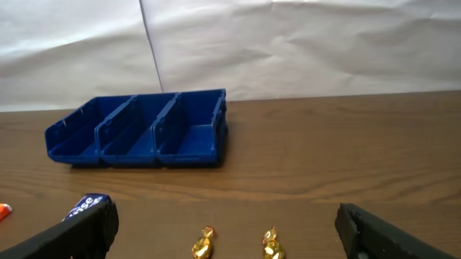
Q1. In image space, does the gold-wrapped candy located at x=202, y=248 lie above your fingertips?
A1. No.

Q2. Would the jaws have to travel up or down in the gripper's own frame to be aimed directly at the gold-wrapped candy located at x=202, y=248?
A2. Down.

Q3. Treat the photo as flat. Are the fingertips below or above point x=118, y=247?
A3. Above.

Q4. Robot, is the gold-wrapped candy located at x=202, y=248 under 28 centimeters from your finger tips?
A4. Yes.

